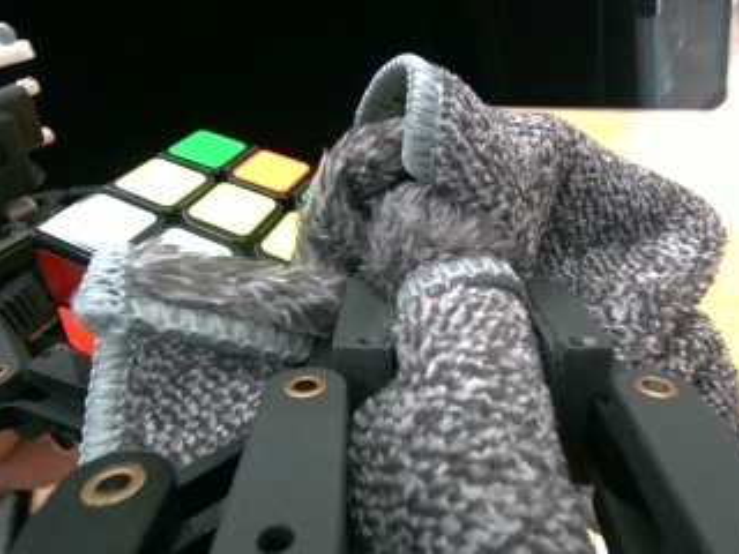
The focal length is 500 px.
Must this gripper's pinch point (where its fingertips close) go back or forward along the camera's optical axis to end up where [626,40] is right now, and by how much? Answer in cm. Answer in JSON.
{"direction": "forward", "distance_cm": 103.3}

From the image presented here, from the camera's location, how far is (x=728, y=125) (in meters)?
0.409

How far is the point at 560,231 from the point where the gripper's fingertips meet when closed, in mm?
29

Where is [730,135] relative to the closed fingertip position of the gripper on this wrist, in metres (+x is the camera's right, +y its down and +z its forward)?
(0.286, -0.126, 0.285)

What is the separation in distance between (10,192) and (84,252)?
42 mm

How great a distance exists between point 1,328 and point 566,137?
0.501 feet

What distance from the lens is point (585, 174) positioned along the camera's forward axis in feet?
0.337

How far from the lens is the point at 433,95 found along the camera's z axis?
8.5cm

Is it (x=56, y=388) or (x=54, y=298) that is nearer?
(x=56, y=388)

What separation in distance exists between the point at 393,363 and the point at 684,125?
1.577ft

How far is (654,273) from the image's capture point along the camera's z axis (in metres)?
0.100

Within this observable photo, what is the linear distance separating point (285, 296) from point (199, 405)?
0.082 ft

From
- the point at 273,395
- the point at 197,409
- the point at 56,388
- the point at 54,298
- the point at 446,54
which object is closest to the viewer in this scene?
the point at 273,395

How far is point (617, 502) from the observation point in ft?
0.210

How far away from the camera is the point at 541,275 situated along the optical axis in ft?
0.343

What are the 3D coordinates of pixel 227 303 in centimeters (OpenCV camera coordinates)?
(-2.5, 0.5, 9.2)

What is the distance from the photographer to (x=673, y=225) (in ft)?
0.353

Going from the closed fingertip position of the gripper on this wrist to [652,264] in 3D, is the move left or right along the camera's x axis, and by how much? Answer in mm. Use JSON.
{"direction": "right", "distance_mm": 42}

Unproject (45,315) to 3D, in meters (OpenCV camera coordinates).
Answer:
(-0.101, 0.012, 0.166)

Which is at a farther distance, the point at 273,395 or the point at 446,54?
the point at 446,54

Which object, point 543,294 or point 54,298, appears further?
point 54,298

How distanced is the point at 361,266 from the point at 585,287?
0.156 feet

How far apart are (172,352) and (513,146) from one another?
0.242ft

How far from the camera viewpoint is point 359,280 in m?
0.095

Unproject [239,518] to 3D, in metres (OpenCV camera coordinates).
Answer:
(-0.013, 0.024, 0.051)

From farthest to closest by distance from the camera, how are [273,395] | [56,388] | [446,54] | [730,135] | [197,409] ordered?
[446,54] → [730,135] → [56,388] → [197,409] → [273,395]

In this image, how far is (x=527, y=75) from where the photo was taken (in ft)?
4.038
